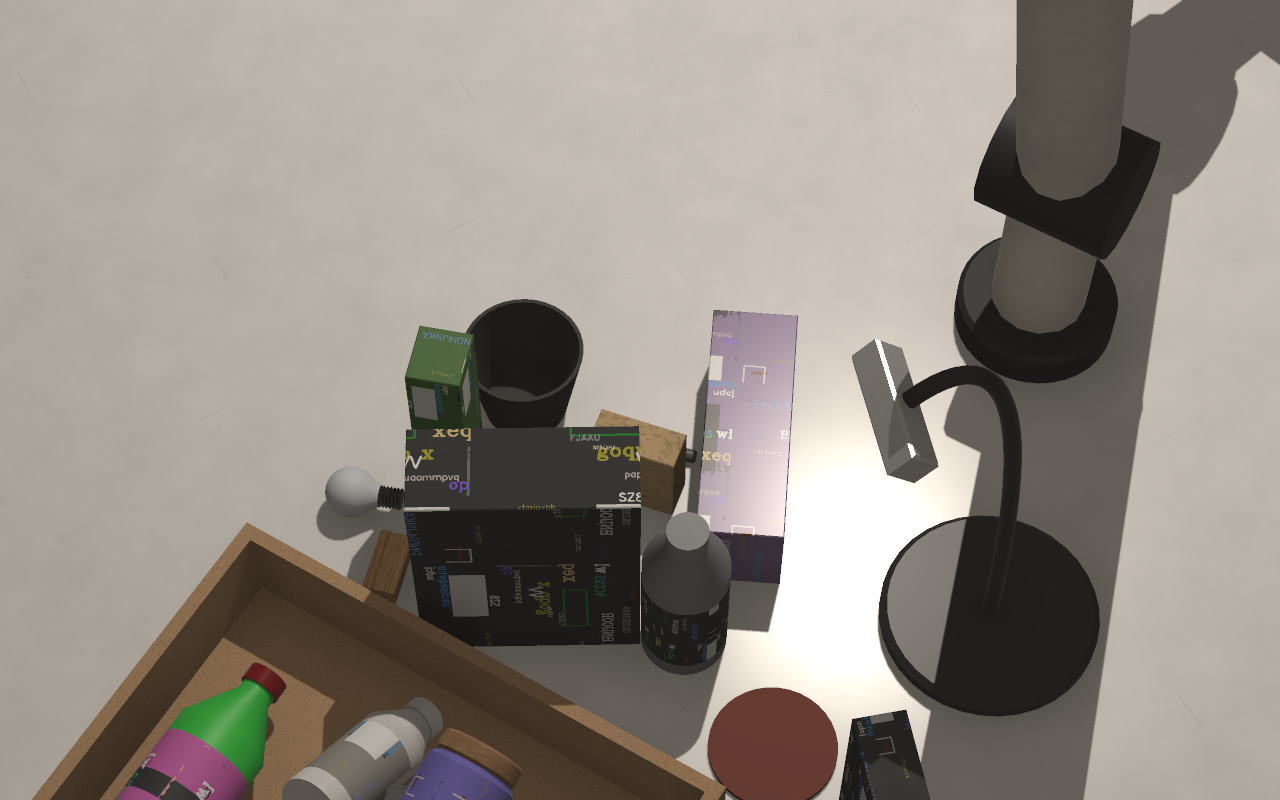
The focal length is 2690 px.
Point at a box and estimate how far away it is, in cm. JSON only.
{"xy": [526, 533], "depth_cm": 182.9}
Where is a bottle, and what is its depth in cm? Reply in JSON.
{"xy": [211, 745], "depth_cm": 185.4}
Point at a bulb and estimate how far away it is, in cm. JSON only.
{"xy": [359, 493], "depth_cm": 200.3}
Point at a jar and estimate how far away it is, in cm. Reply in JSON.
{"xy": [463, 771], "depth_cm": 179.0}
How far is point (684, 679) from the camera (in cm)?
196.1
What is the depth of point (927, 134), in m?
2.223
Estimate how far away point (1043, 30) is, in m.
1.678
